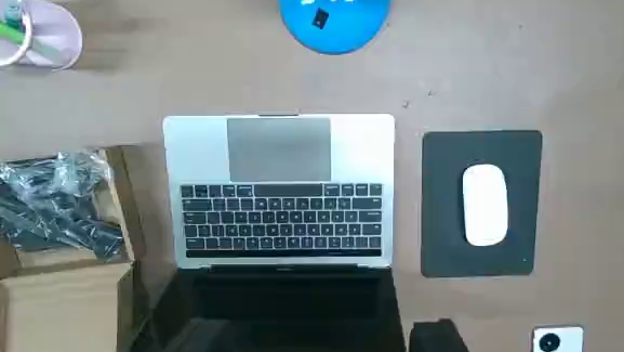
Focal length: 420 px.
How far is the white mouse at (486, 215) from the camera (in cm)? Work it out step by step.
Real span ~ 11.2 cm
Opposite edges: (483, 164), (488, 245)
Apparent span = sqrt((488 - 483)**2 + (245 - 164)**2) = 81 px
Depth = focal length * real span / apparent span = 420 * 11.2 / 81 = 58.1 cm
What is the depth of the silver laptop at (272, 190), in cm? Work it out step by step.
Real span ~ 30.4 cm
Opposite edges: (170, 191), (393, 190)
Apparent span = sqrt((393 - 170)**2 + (191 - 190)**2) = 223 px
Depth = focal length * real span / apparent span = 420 * 30.4 / 223 = 57.3 cm
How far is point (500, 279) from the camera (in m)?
0.606
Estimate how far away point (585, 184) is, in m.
0.578
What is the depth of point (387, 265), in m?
0.595
